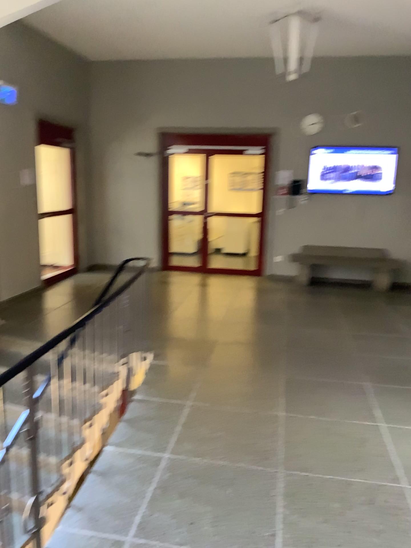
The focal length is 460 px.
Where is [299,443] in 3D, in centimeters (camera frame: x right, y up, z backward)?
(60, -110, -287)

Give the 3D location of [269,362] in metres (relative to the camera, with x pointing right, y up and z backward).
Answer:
(0.59, -0.85, -4.14)

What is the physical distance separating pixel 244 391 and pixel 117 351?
146 centimetres

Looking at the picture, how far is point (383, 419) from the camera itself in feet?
10.4

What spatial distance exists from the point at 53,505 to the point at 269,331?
3223 millimetres

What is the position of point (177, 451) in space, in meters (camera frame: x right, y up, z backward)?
(-0.16, -1.11, -2.75)

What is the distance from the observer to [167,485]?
245 cm

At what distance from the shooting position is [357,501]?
237 centimetres

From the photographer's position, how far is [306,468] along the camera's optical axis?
2.62m

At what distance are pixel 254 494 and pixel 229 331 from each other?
2530mm

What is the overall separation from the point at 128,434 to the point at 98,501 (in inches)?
23.7

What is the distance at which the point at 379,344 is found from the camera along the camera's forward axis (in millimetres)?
4594

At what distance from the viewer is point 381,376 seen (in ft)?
12.7

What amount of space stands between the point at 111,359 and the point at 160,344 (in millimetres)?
491

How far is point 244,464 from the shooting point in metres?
2.64

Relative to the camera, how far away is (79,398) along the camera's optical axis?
397cm

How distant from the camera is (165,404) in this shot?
331cm
